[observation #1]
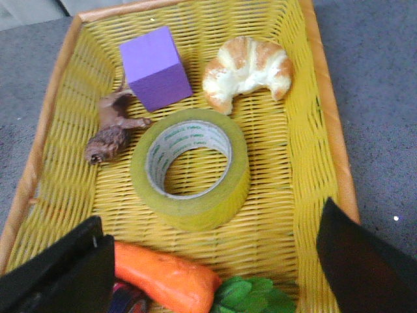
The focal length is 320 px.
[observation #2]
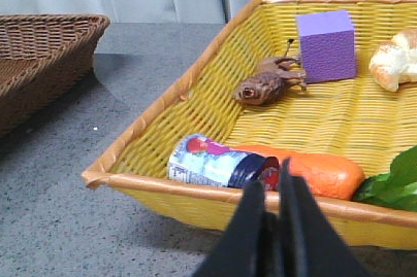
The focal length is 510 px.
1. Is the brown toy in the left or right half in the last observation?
Right.
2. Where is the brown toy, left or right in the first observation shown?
Left.
